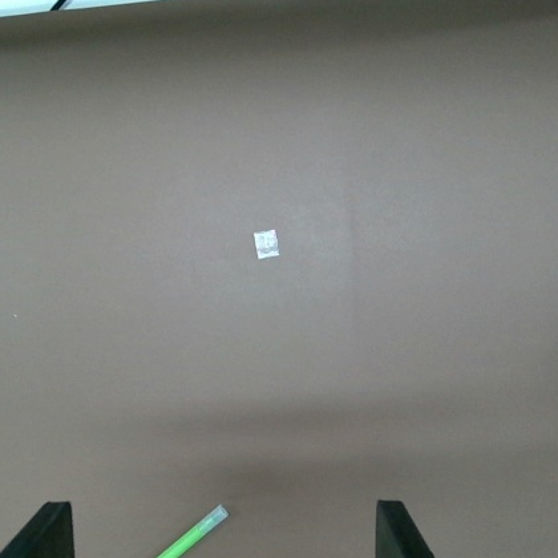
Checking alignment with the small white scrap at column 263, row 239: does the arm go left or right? Right.
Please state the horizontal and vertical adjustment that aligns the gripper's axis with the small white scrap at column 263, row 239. 1.6 centimetres right and 11.3 centimetres up.
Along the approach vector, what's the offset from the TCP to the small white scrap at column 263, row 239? 41.8 centimetres.
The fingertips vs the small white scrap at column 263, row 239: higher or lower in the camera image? Lower.
